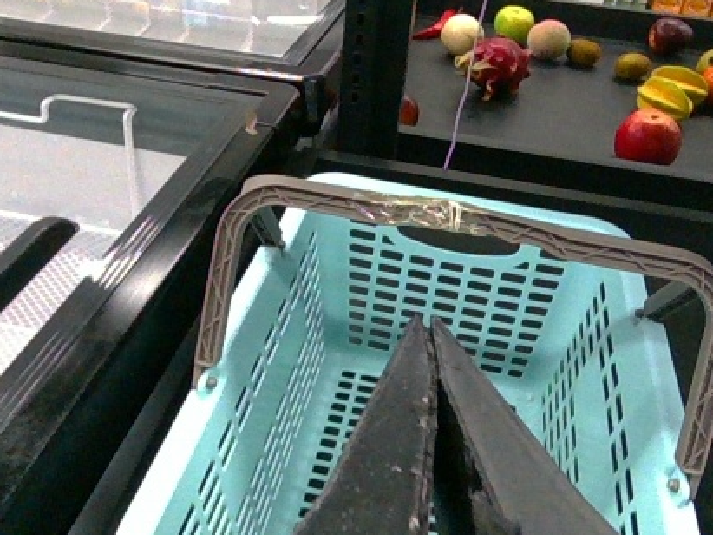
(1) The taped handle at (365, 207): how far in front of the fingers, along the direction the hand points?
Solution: 0.259 m.
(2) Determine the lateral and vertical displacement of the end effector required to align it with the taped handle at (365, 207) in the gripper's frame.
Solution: 0.002 m to the left; 0.127 m down.
